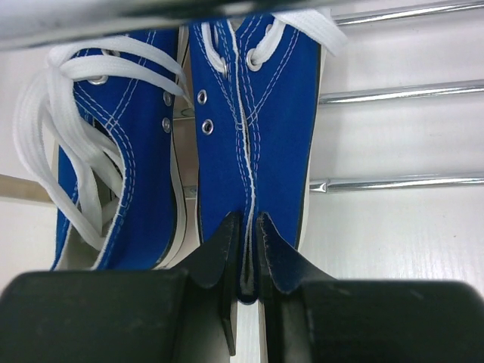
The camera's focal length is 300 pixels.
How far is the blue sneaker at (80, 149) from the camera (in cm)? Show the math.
Real size: about 8.4 cm
Edges: (17, 149), (174, 149)
Size in pixels = 174 - 17 = 157 px
Depth = focal length * real size / size in pixels = 300 * 8.4 / 157 = 16.1 cm
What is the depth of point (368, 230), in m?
0.200
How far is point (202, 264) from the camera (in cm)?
8.3
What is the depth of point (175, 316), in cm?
3.4
